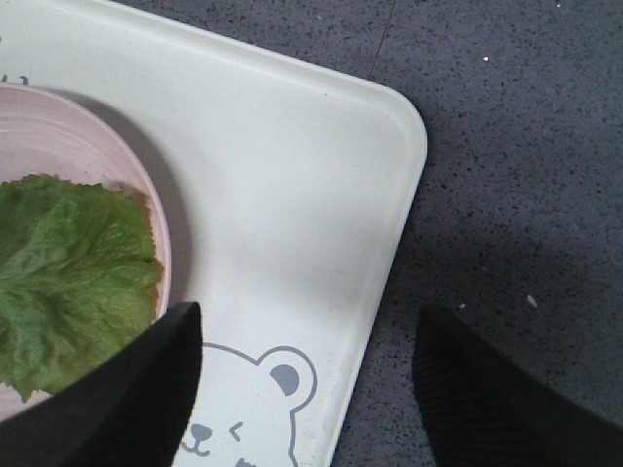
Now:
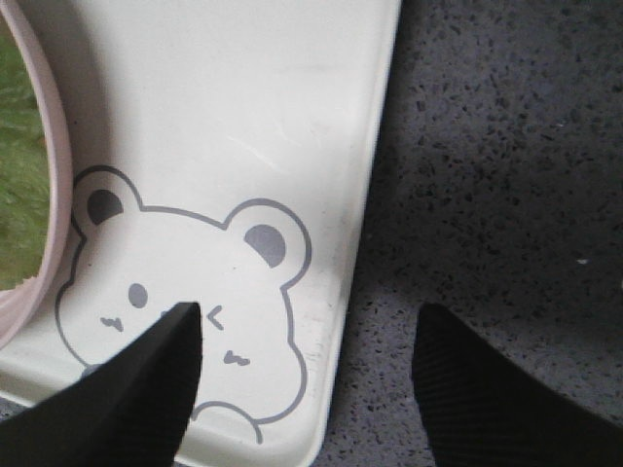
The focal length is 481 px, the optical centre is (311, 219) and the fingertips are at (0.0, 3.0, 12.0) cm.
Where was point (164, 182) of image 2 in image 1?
[220, 327]
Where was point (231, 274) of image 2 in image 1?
[254, 398]
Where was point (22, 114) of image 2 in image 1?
[137, 270]
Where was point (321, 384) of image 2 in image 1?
out of view
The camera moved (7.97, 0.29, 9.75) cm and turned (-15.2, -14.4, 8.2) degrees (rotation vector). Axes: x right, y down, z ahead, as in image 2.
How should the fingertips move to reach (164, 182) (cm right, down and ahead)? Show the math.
Same point in image 1: (220, 327)
Lens distortion: small
With the camera's turn undone = (220, 327) rotated by (15.2, 14.4, -8.2) degrees = (350, 200)
Parallax in x = 350 − 164 = 186 px
Pixels from centre = 350 − 311 = 39 px
Depth = (focal length × move right − pixels from centre × move ahead) / parallax = (481 × 7.97 − 39 × 9.75) / 186 = (3833.57 − 380.25) / 186 = 3453.32 / 186 = 18.6 cm
Right of the camera = (x − centre x) × depth / focal length = (164 − 311) × 18.6 / 481 = -5.7 cm
Down from the camera = (y − centre y) × depth / focal length = (182 − 219) × 18.6 / 481 = -1.4 cm
Offset = (right, down, depth) − fingertips = (-5.7, -1.4, 18.6) − (0.0, 3.0, 12.0) = (-5.7, -4.4, 6.6) cm
Between the fingers? no
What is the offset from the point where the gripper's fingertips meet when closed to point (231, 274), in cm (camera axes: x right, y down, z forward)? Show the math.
Same point in image 1: (254, 398)
Lens distortion: small
With the camera's turn undone = (254, 398) rotated by (15.2, 14.4, -8.2) degrees = (392, 261)
Parallax in x = 392 − 231 = 161 px
Pixels from centre = 392 − 311 = 81 px
Depth = (focal length × move right − pixels from centre × move ahead) / parallax = (481 × 7.97 − 81 × 9.75) / 161 = (3833.57 − 789.75) / 161 = 3043.82 / 161 = 18.9 cm
Right of the camera = (x − centre x) × depth / focal length = (231 − 311) × 18.9 / 481 = -3.1 cm
Down from the camera = (y − centre y) × depth / focal length = (274 − 219) × 18.9 / 481 = 2.2 cm
Offset = (right, down, depth) − fingertips = (-3.1, 2.2, 18.9) − (0.0, 3.0, 12.0) = (-3.1, -0.8, 6.9) cm
Between the fingers? no
